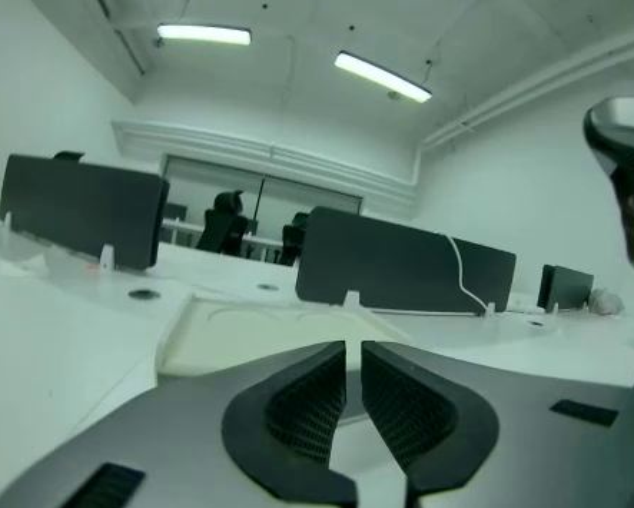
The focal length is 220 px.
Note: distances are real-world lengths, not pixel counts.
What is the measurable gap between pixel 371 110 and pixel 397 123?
0.532m

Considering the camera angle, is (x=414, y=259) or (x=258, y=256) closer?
(x=414, y=259)

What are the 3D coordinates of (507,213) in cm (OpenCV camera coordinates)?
(204.8, -41.6, 178.1)

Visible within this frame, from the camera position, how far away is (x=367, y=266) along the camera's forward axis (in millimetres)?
539

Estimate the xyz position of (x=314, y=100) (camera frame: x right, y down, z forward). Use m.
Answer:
(-0.115, -2.438, 3.008)

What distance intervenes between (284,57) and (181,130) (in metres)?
1.676

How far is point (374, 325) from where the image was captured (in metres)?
0.272

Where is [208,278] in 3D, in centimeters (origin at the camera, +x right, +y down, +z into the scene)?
(-32.0, 7.3, 62.0)

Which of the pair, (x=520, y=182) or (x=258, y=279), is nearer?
(x=258, y=279)

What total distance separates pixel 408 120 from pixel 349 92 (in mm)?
1200

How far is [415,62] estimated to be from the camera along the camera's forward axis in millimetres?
1900

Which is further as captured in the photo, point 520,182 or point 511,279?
point 520,182

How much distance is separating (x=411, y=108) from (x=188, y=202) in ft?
12.471

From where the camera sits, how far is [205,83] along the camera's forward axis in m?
2.706

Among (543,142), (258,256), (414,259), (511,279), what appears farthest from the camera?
(258,256)

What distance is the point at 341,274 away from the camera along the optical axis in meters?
0.533

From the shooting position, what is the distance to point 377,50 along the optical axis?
1919 millimetres

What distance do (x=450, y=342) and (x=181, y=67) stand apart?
4589mm

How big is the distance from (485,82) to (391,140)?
1.779 m

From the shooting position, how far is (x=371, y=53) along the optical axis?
1.987 m

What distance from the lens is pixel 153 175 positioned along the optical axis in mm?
443

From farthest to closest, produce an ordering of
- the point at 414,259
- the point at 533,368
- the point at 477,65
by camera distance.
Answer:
1. the point at 477,65
2. the point at 414,259
3. the point at 533,368

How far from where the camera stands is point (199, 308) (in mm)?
230
